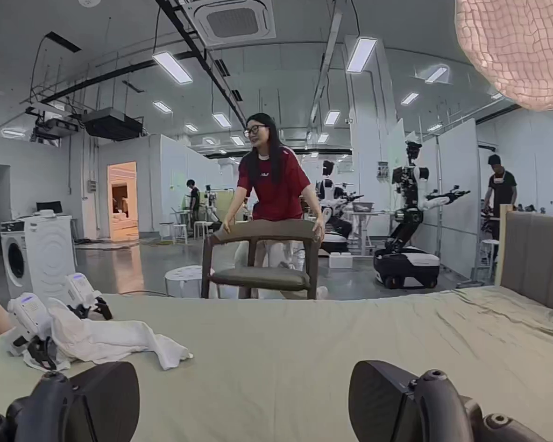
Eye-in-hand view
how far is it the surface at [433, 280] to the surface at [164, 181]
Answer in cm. 636.7 cm
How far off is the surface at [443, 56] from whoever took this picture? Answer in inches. 206.5 in
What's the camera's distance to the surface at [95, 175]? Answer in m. 6.267 m
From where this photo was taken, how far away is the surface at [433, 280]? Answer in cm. 241.9 cm
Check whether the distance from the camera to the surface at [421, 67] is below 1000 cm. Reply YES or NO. YES
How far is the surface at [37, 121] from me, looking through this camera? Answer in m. 4.577 m
